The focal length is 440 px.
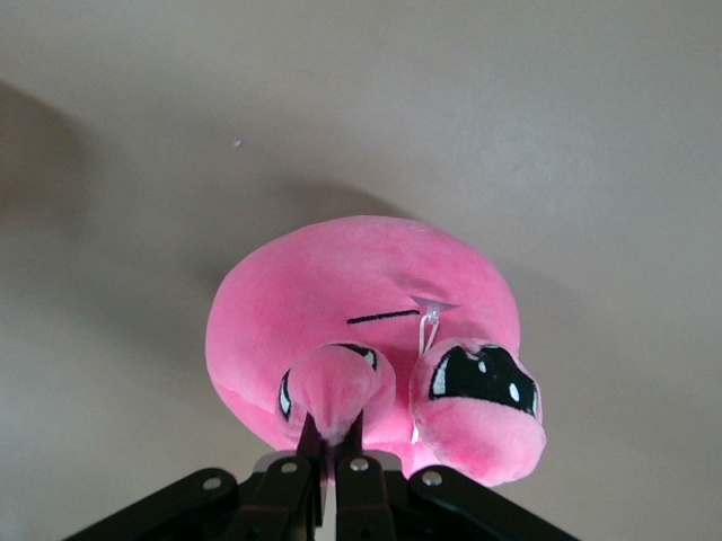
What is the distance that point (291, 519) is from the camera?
9.3 centimetres

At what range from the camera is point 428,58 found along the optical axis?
1.198 feet

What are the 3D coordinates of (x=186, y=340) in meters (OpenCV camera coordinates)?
(-0.188, 0.073, 0.463)

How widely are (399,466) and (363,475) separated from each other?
17 mm

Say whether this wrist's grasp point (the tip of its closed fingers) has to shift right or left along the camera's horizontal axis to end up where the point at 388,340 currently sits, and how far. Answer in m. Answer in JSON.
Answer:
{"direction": "right", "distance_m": 0.023}

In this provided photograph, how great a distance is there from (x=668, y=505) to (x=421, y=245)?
431 mm

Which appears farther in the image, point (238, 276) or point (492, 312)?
point (238, 276)

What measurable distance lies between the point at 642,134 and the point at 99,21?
0.480m

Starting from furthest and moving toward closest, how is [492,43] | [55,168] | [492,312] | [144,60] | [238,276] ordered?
1. [55,168]
2. [144,60]
3. [492,43]
4. [238,276]
5. [492,312]

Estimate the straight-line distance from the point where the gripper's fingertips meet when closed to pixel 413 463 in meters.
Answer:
0.039

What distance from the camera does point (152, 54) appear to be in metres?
0.385

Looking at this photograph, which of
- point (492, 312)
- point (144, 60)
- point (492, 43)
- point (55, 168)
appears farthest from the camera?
point (55, 168)

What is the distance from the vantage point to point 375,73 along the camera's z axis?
37.3 centimetres

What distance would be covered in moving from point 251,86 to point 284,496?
14.42 inches

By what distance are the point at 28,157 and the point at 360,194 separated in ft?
1.074

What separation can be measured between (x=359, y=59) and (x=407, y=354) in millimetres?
273

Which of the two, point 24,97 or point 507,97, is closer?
point 507,97

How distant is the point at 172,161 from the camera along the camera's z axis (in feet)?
1.348

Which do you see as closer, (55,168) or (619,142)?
(619,142)

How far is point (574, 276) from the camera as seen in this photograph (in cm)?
40.4

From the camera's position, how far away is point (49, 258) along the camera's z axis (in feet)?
1.480

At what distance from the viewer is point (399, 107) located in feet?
1.241

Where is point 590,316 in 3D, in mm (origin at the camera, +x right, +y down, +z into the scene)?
(216, 42, 413)

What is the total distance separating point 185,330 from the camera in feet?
1.508

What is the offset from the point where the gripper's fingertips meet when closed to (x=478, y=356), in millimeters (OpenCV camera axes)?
(59, -25, 18)

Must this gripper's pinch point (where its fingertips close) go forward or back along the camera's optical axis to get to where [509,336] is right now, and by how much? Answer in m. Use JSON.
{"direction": "forward", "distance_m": 0.115}

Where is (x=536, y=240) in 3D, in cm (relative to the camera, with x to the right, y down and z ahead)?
(15.8, -2.9, 39.8)
